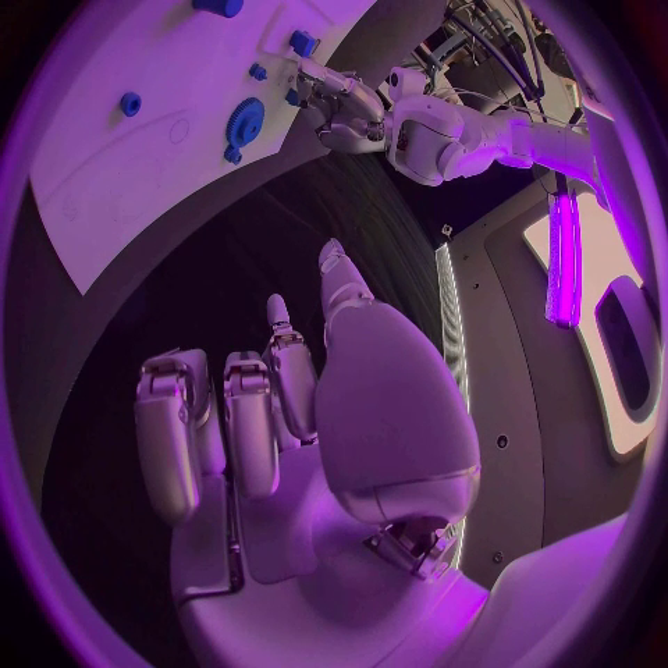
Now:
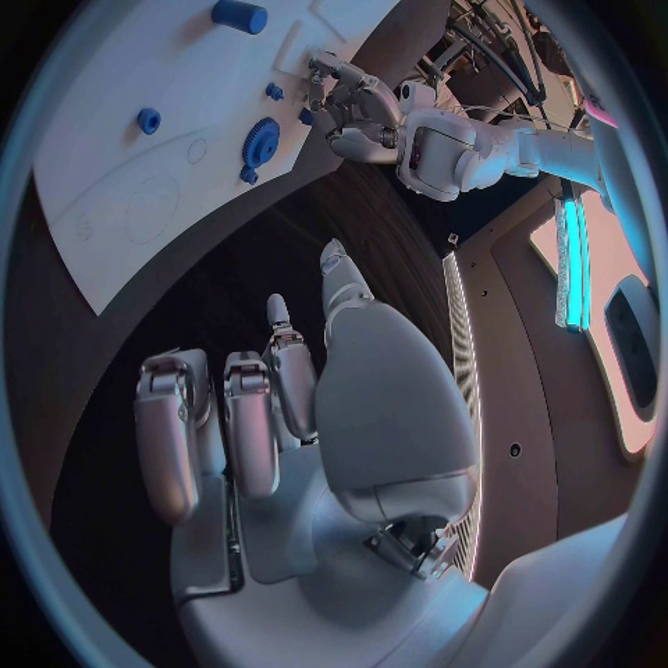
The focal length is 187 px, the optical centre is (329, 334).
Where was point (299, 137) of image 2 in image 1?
[286, 118]
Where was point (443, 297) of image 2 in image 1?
[434, 286]
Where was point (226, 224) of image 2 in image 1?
[211, 204]
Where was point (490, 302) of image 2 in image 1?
[481, 295]
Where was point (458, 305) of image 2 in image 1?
[449, 297]
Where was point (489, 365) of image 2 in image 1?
[479, 357]
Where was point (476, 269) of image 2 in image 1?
[469, 261]
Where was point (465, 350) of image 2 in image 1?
[456, 342]
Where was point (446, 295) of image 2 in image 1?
[437, 285]
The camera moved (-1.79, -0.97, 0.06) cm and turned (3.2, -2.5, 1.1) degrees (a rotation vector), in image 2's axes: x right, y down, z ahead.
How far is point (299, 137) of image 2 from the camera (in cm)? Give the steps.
In image 1: (286, 118)
Lens distortion: too large to triangulate
Estimated depth ≈ 26.9 cm
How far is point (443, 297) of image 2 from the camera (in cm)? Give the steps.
In image 1: (434, 286)
Lens distortion: too large to triangulate
Estimated depth ≈ 191.0 cm
